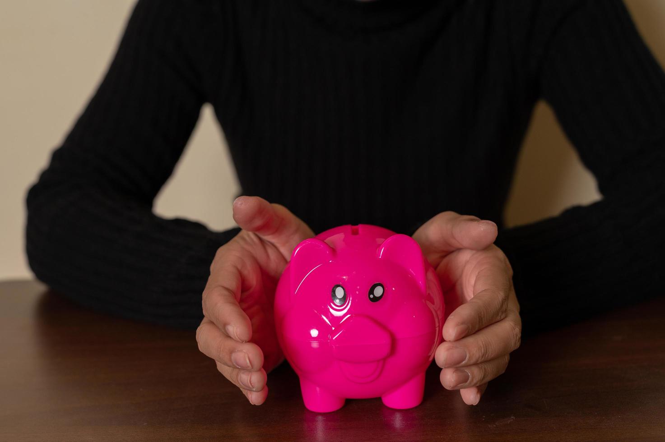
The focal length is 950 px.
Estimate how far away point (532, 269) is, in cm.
74.7
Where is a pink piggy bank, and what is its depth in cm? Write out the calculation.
Location: (358, 317)
Opposite edges: (353, 225), (364, 397)
Size in pixels = sqrt((364 - 353)^2 + (397 - 225)^2) = 172 px
Physical size ≈ 10.5 cm
Distance from the camera = focal length * physical size / size in pixels = 950 * 10.5 / 172 = 58.0 cm
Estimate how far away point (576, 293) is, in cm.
75.0
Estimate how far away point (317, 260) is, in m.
0.591
